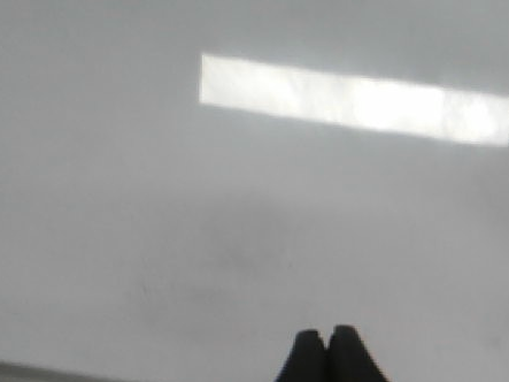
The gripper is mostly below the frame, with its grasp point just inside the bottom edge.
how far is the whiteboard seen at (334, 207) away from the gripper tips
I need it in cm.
8.1 cm
